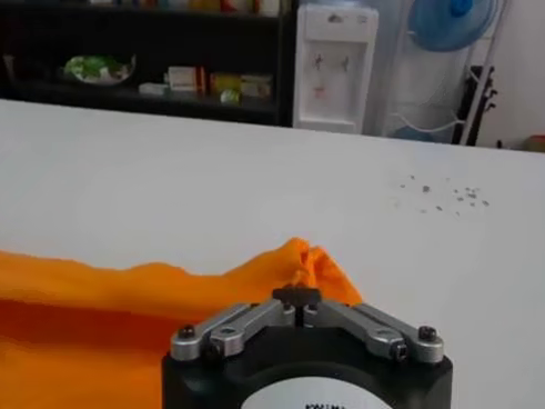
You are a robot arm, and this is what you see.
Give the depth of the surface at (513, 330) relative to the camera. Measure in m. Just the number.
0.286
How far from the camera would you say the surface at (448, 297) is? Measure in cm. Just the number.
31.5
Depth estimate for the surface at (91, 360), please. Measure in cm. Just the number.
25.9
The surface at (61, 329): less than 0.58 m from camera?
yes
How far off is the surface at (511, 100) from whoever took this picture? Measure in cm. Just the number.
171.3
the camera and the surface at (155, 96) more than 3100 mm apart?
no
